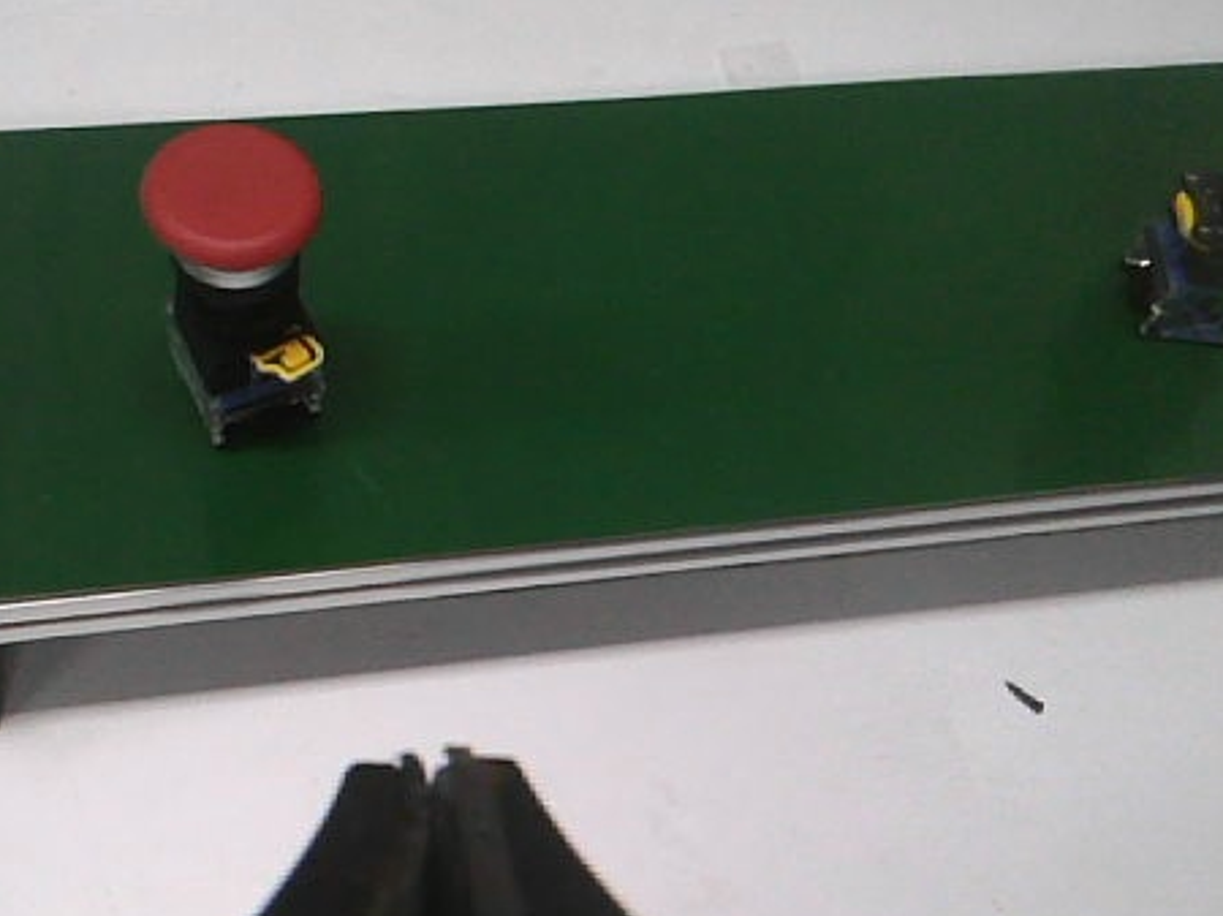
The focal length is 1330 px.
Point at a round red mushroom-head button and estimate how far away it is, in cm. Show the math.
Position in the image: (229, 194)
Edge pixels: (139, 197), (319, 197)
Size in pixels = 319 - 139 = 180 px
Physical size ≈ 3.7 cm
Distance from the camera = focal length * physical size / size in pixels = 1330 * 3.7 / 180 = 27.3 cm
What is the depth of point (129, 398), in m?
0.342
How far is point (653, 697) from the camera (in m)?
0.392
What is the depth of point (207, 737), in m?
0.375
